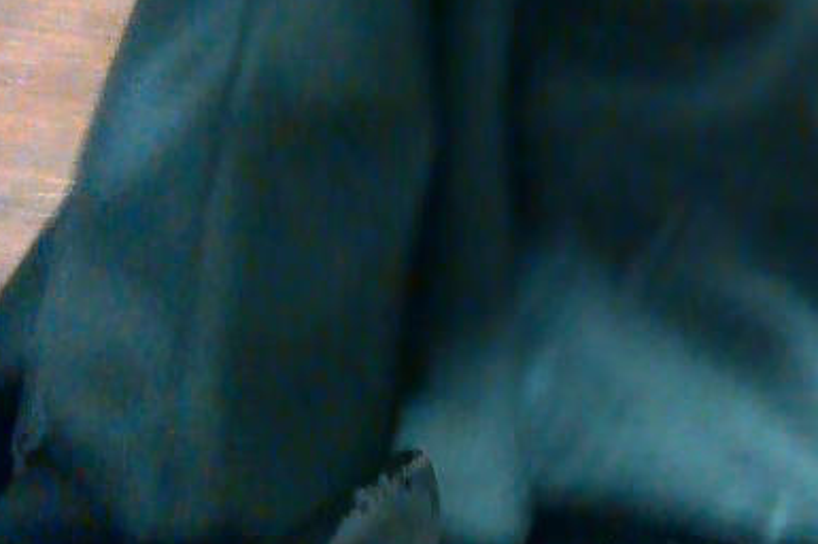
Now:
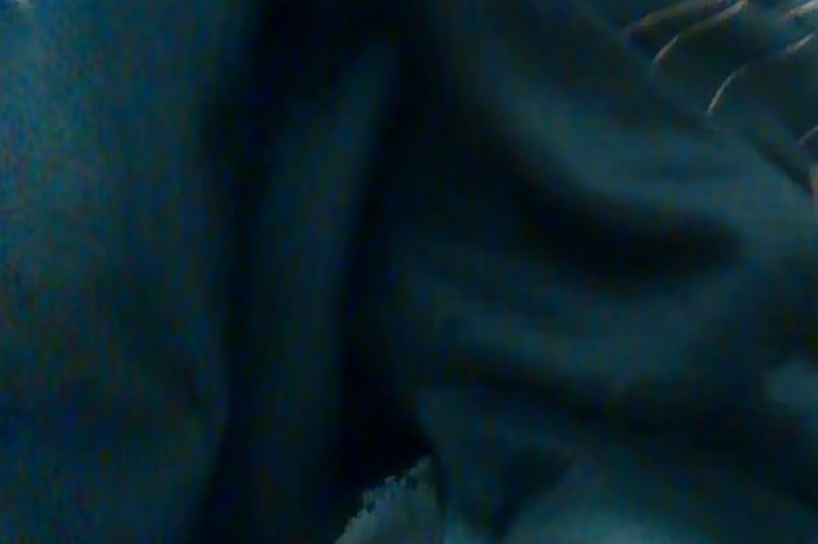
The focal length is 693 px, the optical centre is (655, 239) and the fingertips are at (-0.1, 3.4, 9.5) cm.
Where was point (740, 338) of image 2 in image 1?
[798, 88]
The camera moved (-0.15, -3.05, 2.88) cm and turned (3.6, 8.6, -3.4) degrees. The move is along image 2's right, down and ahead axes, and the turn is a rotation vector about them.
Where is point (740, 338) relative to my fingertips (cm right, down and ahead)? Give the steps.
Same point in image 1: (798, 88)
Lens distortion: small
With the camera's turn undone = (798, 88) rotated by (-3.6, -8.6, 3.4) degrees = (698, 141)
Disparity in y = 141 - 338 = -197 px
Pixels from centre = 141 - 239 = -98 px
Depth = (focal length * move down - pixels from centre * move ahead) / disparity = (693 * (-3.05) - (-98) * 2.88) / (-197) = (-2113.65 - (-282.24)) / (-197) = -1831.41 / (-197) = 9.3 cm
Right of the camera = (x - centre x) * depth / focal length = (740 - 655) * 9.3 / 693 = 1.1 cm
Down from the camera = (y - centre y) * depth / focal length = (338 - 239) * 9.3 / 693 = 1.3 cm
Offset = (right, down, depth) - fingertips = (1.1, 1.3, 9.3) - (-0.1, 3.4, 9.5) = (1.2, -2.1, -0.2) cm
Between the fingers? no
